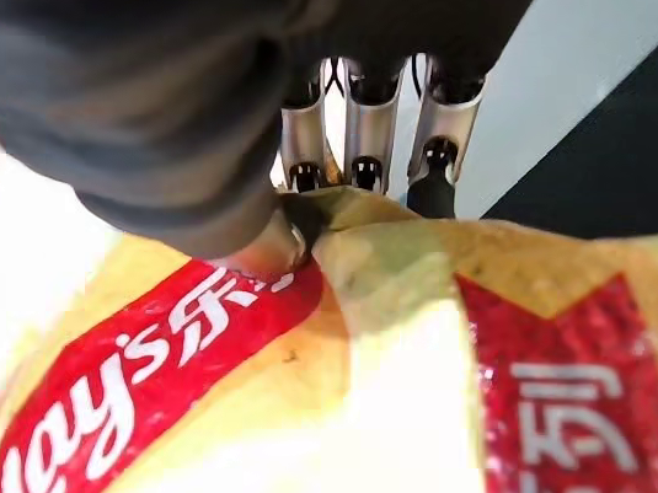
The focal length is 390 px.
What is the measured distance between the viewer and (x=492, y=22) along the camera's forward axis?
0.080 m

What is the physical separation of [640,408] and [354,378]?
4.6cm

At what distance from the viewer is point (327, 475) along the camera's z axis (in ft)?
0.222

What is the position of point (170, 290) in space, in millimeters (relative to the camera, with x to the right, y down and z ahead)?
(-47, 13, 111)

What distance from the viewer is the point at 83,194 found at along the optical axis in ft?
0.198

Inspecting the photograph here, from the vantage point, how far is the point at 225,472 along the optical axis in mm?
74

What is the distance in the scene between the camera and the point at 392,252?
0.090 m

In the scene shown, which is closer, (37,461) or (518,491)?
(518,491)

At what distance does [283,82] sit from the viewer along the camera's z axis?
0.207 feet

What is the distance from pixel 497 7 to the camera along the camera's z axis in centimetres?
7.6

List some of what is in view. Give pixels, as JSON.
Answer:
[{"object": "puckered foil", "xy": [335, 364]}]

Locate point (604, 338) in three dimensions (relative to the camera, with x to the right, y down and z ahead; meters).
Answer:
(0.047, 0.016, 0.070)

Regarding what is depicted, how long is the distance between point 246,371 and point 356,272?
3.4cm

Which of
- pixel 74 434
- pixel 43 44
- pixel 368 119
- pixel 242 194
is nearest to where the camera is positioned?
pixel 43 44

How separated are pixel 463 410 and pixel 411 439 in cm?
1.0

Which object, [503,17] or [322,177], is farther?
[322,177]

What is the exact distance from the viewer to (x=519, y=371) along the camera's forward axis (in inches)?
2.69

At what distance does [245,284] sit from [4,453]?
0.290 ft
